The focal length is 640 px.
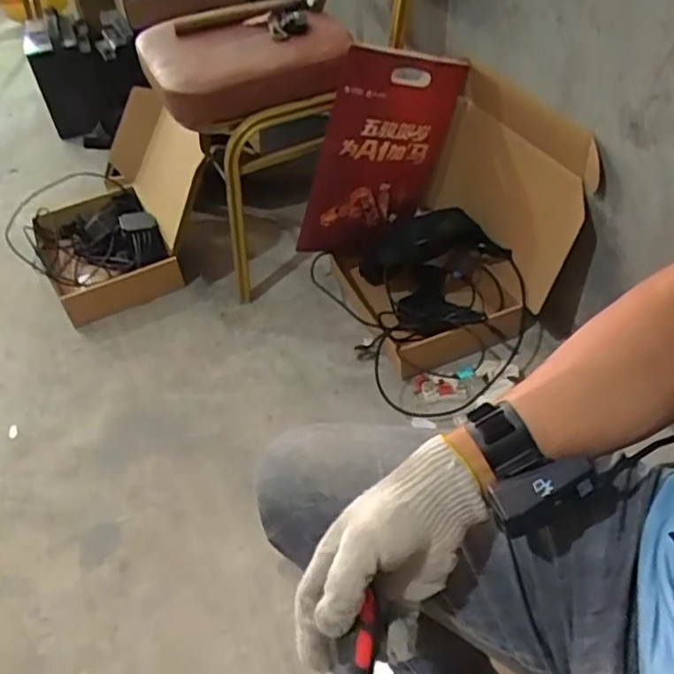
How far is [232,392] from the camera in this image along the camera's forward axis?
1212 millimetres

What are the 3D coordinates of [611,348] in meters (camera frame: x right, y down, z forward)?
(0.188, 0.008, 0.442)

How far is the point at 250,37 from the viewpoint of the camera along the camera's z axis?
1.134m

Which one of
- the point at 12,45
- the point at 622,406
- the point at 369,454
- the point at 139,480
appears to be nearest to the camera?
the point at 622,406

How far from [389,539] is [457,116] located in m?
1.079

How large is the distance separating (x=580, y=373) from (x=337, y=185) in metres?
0.869

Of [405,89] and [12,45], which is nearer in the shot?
[405,89]

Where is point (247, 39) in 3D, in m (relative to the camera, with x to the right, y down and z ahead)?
(-0.159, -0.528, 1.142)

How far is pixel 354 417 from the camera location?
120.6 centimetres

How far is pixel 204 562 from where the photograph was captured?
99.6cm

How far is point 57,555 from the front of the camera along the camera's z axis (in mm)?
1010

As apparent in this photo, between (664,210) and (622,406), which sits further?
(664,210)

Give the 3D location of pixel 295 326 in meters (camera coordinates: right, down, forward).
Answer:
(-0.084, -0.021, 1.319)

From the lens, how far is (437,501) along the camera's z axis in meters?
0.447

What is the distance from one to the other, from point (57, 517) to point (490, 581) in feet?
2.602

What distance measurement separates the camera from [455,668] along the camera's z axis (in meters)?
0.639

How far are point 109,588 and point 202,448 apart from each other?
0.268 m

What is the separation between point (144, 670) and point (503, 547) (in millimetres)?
638

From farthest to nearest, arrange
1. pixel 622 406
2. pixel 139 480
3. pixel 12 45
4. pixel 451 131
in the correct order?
pixel 12 45
pixel 451 131
pixel 139 480
pixel 622 406

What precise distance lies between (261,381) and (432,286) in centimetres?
38.2

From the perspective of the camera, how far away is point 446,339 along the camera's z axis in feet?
3.872

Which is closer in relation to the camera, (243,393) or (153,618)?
(153,618)

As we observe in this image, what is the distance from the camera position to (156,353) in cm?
121.8
